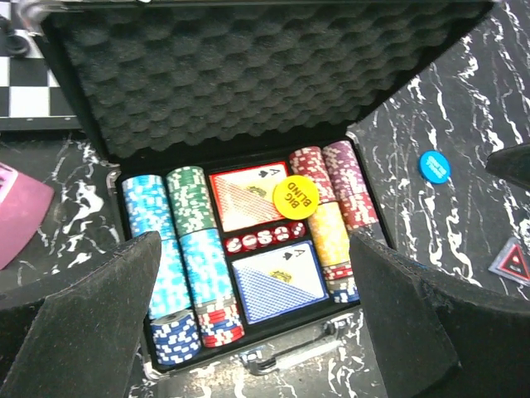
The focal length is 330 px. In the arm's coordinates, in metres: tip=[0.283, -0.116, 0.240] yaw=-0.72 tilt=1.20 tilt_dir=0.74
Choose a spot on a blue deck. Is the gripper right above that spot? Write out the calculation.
Blue deck: pixel (277, 282)
Spot straight below the gripper: (206, 275)
Error right in the picture ≈ 0.076 m
Error up in the picture ≈ -0.004 m
Picture right, in the arm's axes = (cos(yaw), sin(yaw)) = (cos(-0.72), sin(-0.72)) = (0.752, -0.659)
Picture up, in the arm's axes = (-sin(yaw), cos(yaw)) = (0.659, 0.752)
Move = error right * picture right + error up * picture up = 0.076 * (0.752, -0.659) + (-0.004) * (0.659, 0.752) = (0.055, -0.053) m
Target = tip + move = (0.283, -0.116) + (0.055, -0.053) = (0.338, -0.169) m
Length of the move = sqrt(0.055^2 + (-0.053)^2) = 0.076 m
Lined up (within 0.02 m)? 0.076 >= 0.02, so no
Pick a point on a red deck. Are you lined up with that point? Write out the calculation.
Red deck: pixel (248, 195)
Spot straight below the gripper: (206, 275)
Error right in the picture ≈ 0.044 m
Error up in the picture ≈ 0.091 m
Picture right, in the arm's axes = (cos(yaw), sin(yaw)) = (cos(-0.72), sin(-0.72)) = (0.752, -0.659)
Picture up, in the arm's axes = (-sin(yaw), cos(yaw)) = (0.659, 0.752)
Move = error right * picture right + error up * picture up = 0.044 * (0.752, -0.659) + 0.091 * (0.659, 0.752) = (0.093, 0.039) m
Target = tip + move = (0.283, -0.116) + (0.093, 0.039) = (0.376, -0.077) m
Length of the move = sqrt(0.093^2 + 0.039^2) = 0.101 m
Lined up (within 0.02 m)? 0.101 >= 0.02, so no
